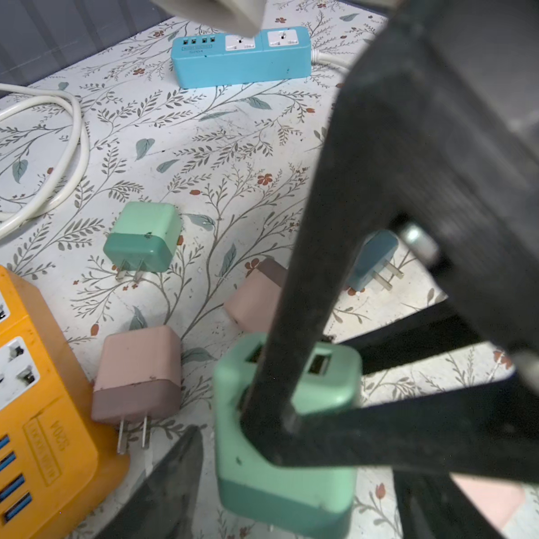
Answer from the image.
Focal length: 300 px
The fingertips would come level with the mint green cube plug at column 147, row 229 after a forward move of 15cm.
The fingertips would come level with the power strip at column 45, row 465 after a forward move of 3cm.
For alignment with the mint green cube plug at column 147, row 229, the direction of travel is left.
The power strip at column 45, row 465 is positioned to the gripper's left.
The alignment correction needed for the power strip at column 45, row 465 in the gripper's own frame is 12cm left and 6cm down.
